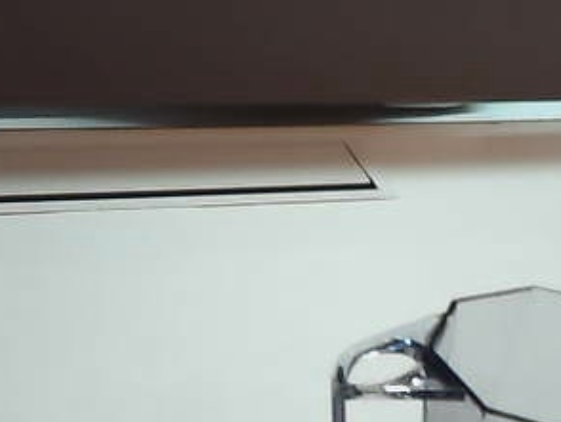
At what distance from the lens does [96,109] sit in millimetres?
703

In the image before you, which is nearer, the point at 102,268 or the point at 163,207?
the point at 102,268

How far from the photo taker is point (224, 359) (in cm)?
42.5

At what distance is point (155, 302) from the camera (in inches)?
18.64

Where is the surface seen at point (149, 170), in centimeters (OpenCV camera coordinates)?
(-9.4, -2.9, 64.3)

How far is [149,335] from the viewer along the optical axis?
445 mm

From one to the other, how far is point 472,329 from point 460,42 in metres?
0.49

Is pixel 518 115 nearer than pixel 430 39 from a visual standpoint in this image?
No

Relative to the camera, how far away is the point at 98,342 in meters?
0.44

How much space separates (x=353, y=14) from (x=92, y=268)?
0.32 meters

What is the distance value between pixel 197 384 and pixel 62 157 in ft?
1.01

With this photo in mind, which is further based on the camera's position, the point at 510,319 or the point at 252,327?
the point at 252,327

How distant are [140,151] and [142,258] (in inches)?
6.96

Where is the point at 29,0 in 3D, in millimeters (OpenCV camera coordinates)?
(-179, -150, 655)

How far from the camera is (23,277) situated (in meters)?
0.49

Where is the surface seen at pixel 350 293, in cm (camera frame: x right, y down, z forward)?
(3.9, 4.7, 48.8)

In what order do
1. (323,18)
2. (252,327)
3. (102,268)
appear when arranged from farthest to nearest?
(323,18) > (102,268) > (252,327)

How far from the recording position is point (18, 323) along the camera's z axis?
0.45m

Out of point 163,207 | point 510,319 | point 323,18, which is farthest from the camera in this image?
point 323,18

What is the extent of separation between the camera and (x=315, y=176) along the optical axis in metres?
0.65

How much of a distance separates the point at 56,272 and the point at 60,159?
6.84 inches

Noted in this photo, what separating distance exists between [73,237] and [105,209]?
1.77 inches

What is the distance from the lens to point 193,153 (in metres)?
0.68
